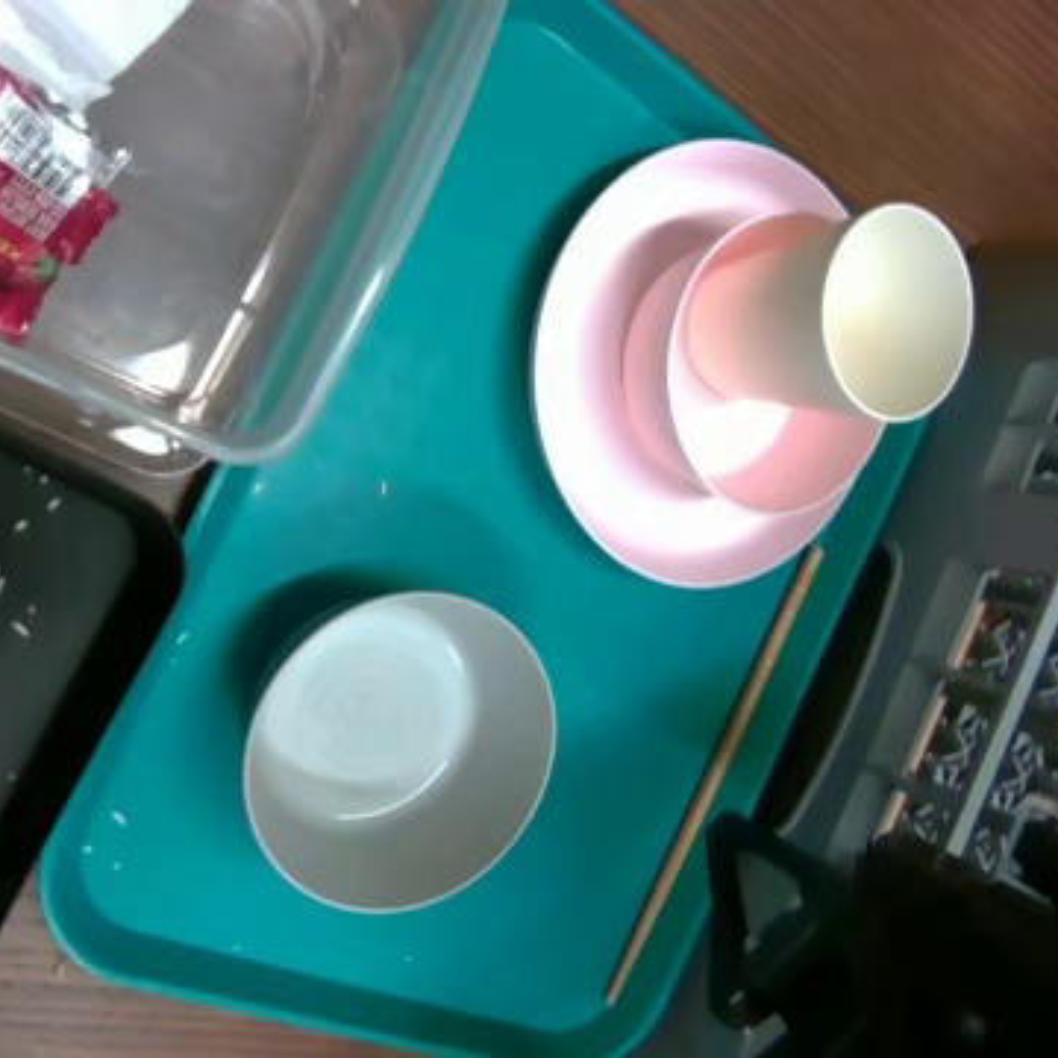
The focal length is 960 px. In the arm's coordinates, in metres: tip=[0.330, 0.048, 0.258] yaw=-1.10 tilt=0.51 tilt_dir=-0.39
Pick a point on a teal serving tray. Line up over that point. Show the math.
Teal serving tray: pixel (412, 501)
Spot straight below the gripper: (103, 533)
Gap right in the image ≈ 0.119 m
Gap up in the image ≈ 0.008 m
Image right, in the arm's axes = (cos(yaw), sin(yaw)) = (cos(-1.10), sin(-1.10)) = (0.454, -0.891)
Image up, in the arm's axes = (-sin(yaw), cos(yaw)) = (0.891, 0.454)
Move = gap right × image right + gap up × image up = 0.119 × (0.454, -0.891) + 0.008 × (0.891, 0.454) = (0.061, -0.102) m
New position = tip + move = (0.330, 0.048) + (0.061, -0.102) = (0.391, -0.054) m
Length of the move = √(0.061² + (-0.102)²) = 0.119 m
Already lined up (within 0.02 m)? 0.119 ≥ 0.02, so no
